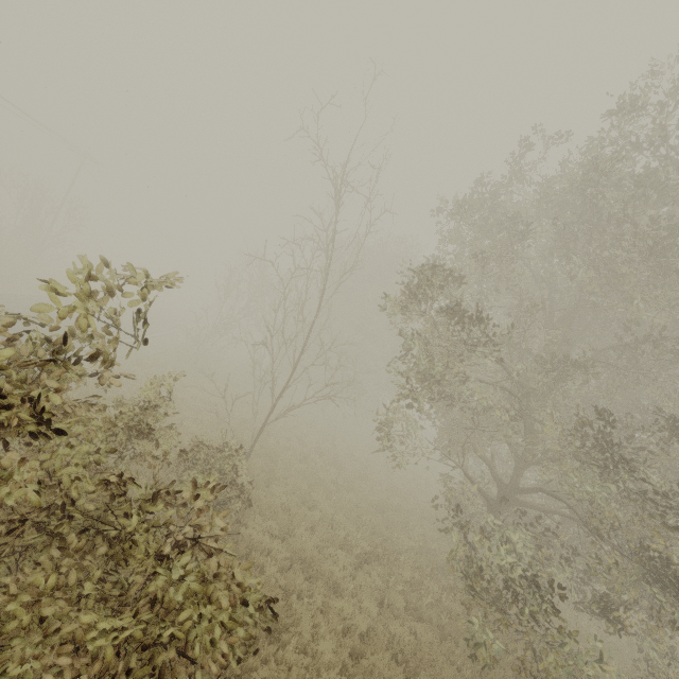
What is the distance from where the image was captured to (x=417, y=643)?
8.27 metres

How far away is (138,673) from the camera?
3.23 m

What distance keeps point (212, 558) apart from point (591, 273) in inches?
436

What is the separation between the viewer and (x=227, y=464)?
30.8 ft

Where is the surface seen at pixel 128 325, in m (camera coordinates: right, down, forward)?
(-16.87, -1.15, 27.20)

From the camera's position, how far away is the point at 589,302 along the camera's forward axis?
10.6 metres

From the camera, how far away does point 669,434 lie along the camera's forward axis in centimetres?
727

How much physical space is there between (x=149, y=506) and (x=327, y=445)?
1630 centimetres

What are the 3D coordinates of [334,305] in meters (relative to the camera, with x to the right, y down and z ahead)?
(-0.40, -2.92, 28.72)

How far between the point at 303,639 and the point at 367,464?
44.4 feet

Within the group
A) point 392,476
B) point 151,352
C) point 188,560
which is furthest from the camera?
point 151,352

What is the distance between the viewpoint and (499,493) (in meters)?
11.6

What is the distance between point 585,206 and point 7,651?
14.3 metres

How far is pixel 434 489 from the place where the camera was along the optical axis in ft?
68.1

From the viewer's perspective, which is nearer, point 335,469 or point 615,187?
point 615,187

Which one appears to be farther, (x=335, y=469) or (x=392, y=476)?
(x=392, y=476)

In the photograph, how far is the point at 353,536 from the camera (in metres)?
10.7

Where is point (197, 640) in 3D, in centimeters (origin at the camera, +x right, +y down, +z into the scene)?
(-142, 302, 341)

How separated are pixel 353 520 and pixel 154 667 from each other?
9895mm

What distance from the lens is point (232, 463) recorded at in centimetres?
944

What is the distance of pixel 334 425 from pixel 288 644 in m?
17.6

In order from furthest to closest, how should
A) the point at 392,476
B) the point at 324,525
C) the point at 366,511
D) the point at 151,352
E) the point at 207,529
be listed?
the point at 151,352, the point at 392,476, the point at 366,511, the point at 324,525, the point at 207,529

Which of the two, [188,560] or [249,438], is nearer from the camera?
[188,560]
